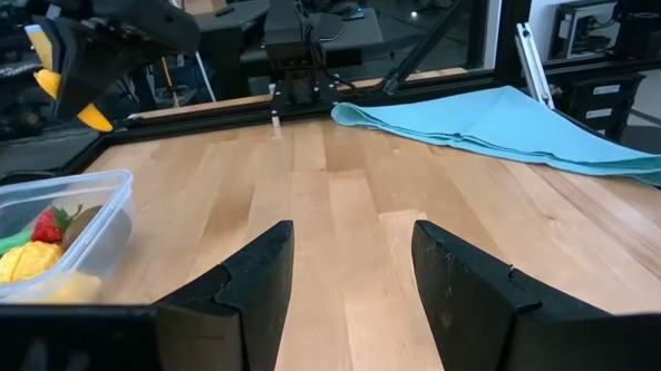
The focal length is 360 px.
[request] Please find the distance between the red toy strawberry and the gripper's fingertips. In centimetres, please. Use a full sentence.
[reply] Right now, the red toy strawberry is 37.4 centimeters from the gripper tips.
